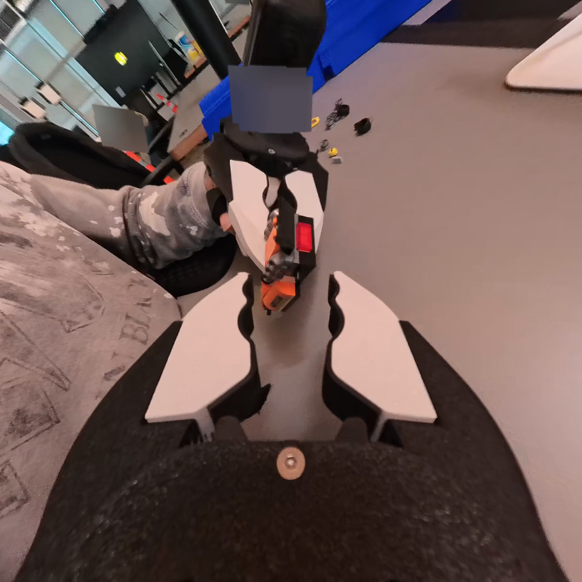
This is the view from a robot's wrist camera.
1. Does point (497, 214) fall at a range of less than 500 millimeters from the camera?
yes
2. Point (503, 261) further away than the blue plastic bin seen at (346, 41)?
no
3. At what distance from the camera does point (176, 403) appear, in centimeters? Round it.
Close to 6 centimeters.
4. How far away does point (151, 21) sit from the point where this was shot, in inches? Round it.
Roughly 160 inches from the viewpoint.
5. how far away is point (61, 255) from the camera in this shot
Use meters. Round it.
It's about 0.27 meters away.
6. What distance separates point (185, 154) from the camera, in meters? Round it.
0.73 meters or so.
